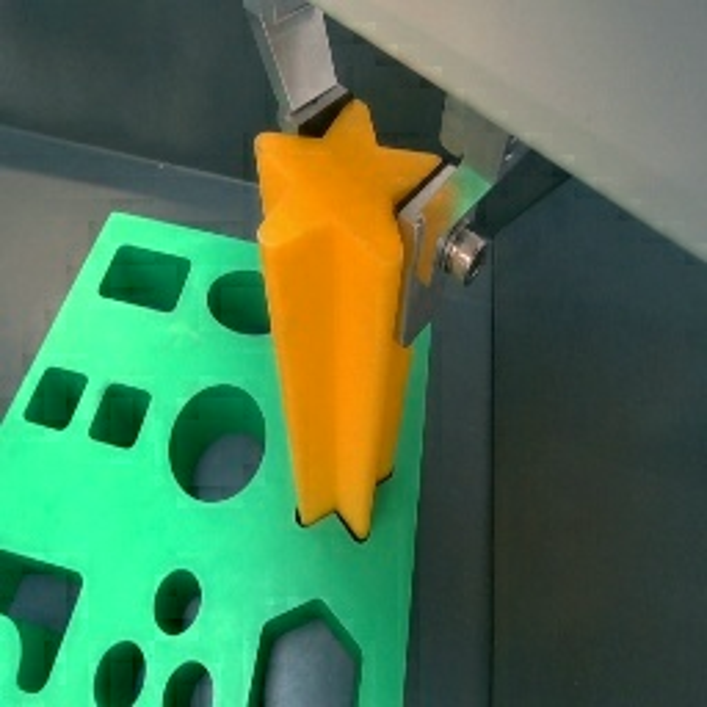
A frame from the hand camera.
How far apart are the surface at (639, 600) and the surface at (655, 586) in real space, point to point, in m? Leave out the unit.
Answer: 0.009
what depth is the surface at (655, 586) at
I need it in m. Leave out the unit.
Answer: 0.199
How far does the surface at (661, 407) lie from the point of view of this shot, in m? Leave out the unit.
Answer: 0.226
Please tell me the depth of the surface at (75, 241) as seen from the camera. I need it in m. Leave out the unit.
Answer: 0.355
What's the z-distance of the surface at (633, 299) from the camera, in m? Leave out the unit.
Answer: 0.258
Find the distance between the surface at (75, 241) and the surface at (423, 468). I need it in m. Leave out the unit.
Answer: 0.311
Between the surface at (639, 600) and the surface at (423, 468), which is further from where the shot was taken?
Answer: surface at (423, 468)
